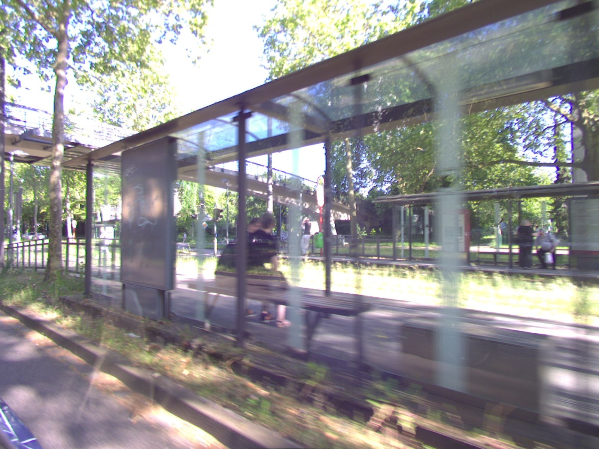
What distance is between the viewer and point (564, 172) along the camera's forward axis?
44280 millimetres

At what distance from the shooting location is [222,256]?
422 cm

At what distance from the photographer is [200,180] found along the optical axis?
4.13 meters

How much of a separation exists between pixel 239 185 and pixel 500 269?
396 inches

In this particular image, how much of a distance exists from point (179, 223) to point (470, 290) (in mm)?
6606

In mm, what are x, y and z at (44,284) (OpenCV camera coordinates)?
(-5371, 1237, 7782)

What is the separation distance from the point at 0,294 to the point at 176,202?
5.95 metres

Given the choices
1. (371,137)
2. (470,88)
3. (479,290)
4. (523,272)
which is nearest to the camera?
(470,88)

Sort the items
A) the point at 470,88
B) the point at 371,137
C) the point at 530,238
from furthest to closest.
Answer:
the point at 530,238 → the point at 371,137 → the point at 470,88

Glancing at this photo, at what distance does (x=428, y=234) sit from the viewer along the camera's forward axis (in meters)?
15.3

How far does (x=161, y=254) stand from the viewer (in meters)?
4.57

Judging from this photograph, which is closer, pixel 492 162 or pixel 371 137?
pixel 371 137

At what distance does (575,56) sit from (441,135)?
28.7 inches

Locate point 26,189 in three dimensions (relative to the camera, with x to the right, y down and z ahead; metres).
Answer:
(-38.02, -4.74, 51.26)

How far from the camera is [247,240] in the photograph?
3.61 metres

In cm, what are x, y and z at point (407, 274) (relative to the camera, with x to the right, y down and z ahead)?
(338, 154, 1184)

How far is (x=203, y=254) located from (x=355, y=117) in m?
2.28

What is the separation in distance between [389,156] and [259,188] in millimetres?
21165

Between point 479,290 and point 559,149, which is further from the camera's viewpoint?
point 559,149

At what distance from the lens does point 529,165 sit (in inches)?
821

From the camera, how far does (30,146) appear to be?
55.5ft

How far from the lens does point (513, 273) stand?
10.5 metres

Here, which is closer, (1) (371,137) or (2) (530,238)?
(1) (371,137)
